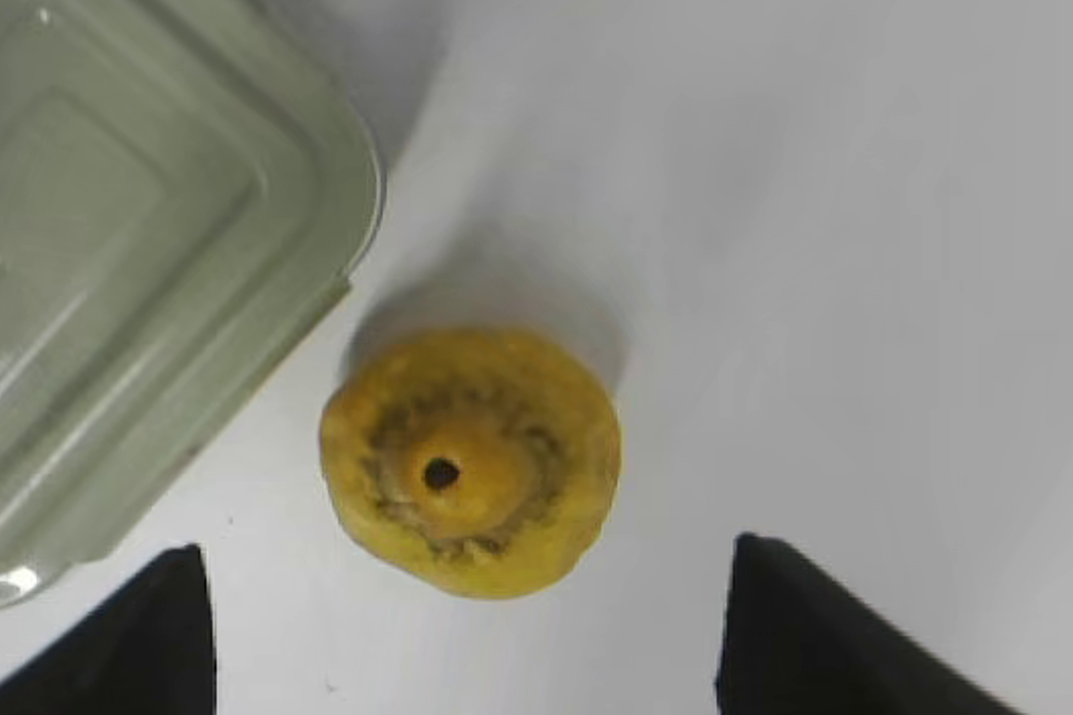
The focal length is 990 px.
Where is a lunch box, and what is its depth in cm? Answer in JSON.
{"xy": [53, 262], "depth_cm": 20.0}
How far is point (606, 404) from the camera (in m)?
0.24
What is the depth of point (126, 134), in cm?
19.7
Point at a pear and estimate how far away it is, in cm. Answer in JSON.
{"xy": [470, 462], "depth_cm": 19.1}
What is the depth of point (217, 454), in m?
0.27
